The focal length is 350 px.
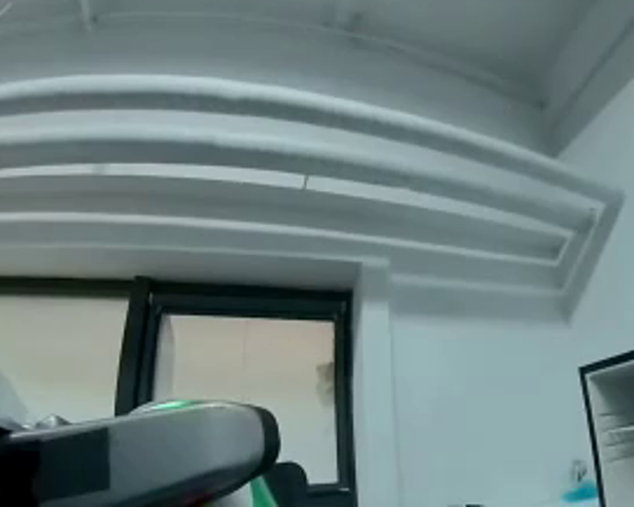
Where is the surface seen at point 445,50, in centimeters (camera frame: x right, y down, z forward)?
(66.0, -124.9, 197.2)

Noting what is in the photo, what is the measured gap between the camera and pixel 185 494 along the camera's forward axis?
0.307 ft

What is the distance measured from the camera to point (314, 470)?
128.3cm

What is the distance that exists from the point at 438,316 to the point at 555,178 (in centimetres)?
72.4

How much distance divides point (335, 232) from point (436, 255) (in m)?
0.442

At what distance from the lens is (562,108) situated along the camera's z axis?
1.653 m

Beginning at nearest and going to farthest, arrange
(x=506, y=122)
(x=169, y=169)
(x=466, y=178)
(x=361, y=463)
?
(x=361, y=463) < (x=466, y=178) < (x=169, y=169) < (x=506, y=122)

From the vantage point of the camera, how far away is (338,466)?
1289mm

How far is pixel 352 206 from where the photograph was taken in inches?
58.22

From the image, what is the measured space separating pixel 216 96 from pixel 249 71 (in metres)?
0.689

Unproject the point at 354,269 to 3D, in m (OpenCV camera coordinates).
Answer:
(0.148, 0.064, 1.469)

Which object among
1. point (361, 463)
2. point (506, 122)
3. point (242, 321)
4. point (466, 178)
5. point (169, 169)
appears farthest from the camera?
point (506, 122)

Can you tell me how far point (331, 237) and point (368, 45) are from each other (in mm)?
1187

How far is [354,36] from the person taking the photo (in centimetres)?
188.9

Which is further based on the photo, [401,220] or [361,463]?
[401,220]

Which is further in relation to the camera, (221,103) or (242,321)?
(242,321)

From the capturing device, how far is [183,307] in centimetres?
156.8

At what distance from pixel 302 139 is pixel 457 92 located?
1010 mm

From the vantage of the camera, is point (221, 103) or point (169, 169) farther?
point (169, 169)

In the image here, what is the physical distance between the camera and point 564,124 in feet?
5.257

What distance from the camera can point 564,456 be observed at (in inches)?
40.32

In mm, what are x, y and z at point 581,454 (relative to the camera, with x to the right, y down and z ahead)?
(1033, 813, 995)

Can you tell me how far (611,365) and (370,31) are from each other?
2.084m
